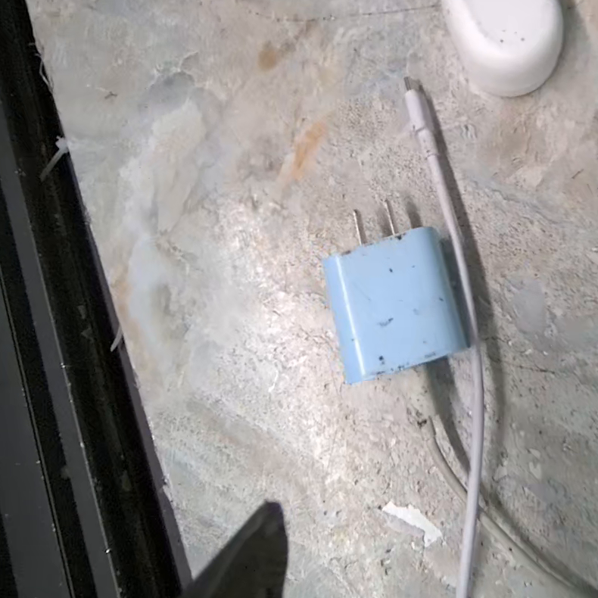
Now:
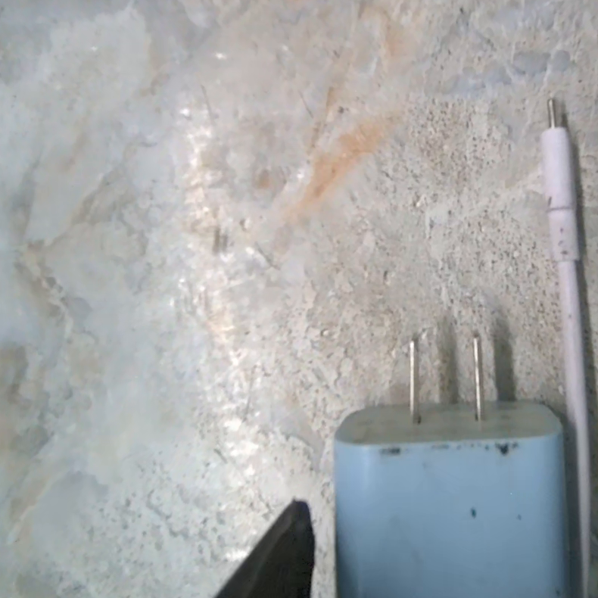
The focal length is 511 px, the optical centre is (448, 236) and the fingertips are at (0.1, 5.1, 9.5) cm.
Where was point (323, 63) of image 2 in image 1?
[289, 99]
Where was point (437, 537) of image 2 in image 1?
[375, 286]
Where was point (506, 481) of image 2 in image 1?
[404, 251]
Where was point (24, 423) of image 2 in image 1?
[174, 323]
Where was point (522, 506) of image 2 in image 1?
[414, 260]
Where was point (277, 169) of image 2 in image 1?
[277, 159]
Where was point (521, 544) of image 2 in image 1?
[418, 279]
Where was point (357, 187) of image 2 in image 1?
[319, 155]
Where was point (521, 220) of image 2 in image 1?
[410, 147]
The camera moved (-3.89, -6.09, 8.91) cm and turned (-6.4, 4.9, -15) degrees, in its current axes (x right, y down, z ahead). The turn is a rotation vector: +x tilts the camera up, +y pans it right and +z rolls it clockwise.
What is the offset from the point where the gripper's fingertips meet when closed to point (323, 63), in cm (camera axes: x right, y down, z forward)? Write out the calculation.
In image 1: (289, 99)
Lens distortion: small
With the camera's turn undone = (289, 99) rotated by (6.4, -4.9, 15) degrees = (284, -14)
Parallax in y = -14 - 63 = -77 px
Pixels from centre = -14 - 236 = -250 px
Depth = (focal length · move down - pixels from centre · move ahead) / parallax = (511 · (-6.09) - (-250) · 8.91) / (-77) = (-3111.99 - (-2227.5)) / (-77) = -884.49 / (-77) = 11.5 cm
Right of the camera ≈ -2.8 cm
Down from the camera ≈ -3.6 cm
From the fingertips = (right, down, depth) - fingertips = (-2.8, -3.6, 11.5) - (0.1, 5.1, 9.5) = (-2.9, -8.7, 2.0) cm
Would closing now pinch that exact spot? no
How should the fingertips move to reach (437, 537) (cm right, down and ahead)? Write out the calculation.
In image 1: (375, 286)
Lens distortion: small
With the camera's turn undone = (375, 286) rotated by (6.4, -4.9, 15) degrees = (327, 203)
Parallax in y = 203 - 537 = -334 px
Pixels from centre = 203 - 236 = -33 px
Depth = (focal length · move down - pixels from centre · move ahead) / parallax = (511 · (-6.09) - (-33) · 8.91) / (-334) = (-3111.99 - (-294.03)) / (-334) = -2817.96 / (-334) = 8.4 cm
Right of the camera ≈ -0.2 cm
Down from the camera ≈ 4.6 cm
From the fingertips = (right, down, depth) - fingertips = (-0.2, 4.6, 8.4) - (0.1, 5.1, 9.5) = (-0.3, -0.5, -1.1) cm
Would closing now pinch that exact spot? yes
